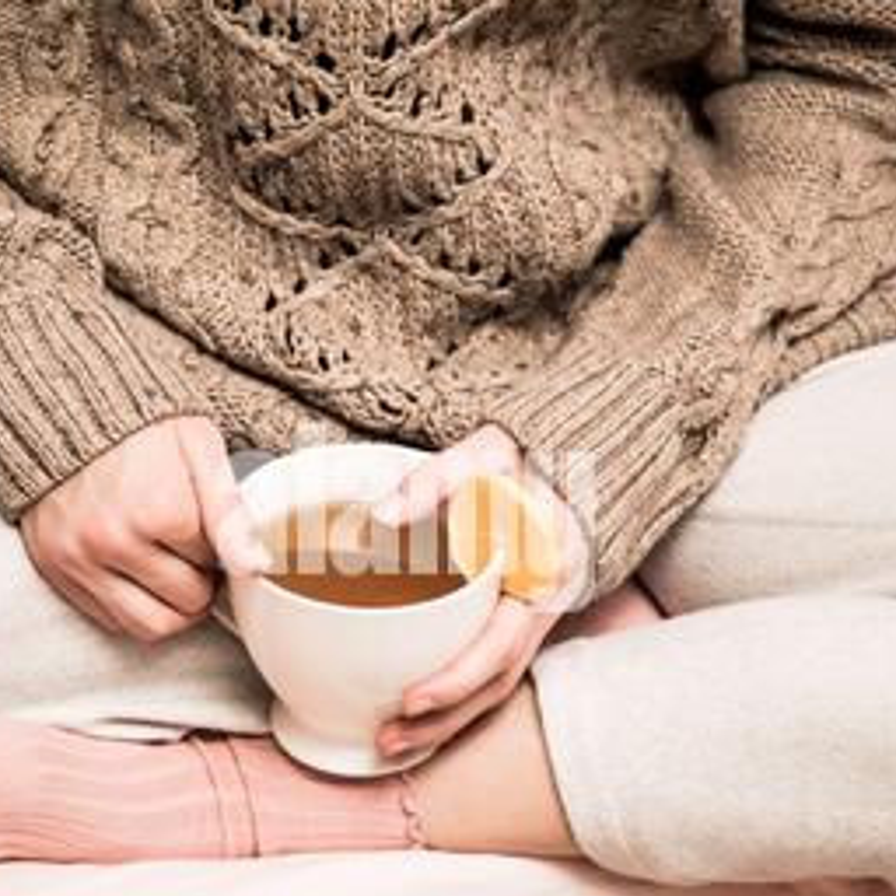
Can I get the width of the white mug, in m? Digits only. 0.105
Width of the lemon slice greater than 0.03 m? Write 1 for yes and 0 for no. 1
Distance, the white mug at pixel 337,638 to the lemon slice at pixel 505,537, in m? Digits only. 0.080
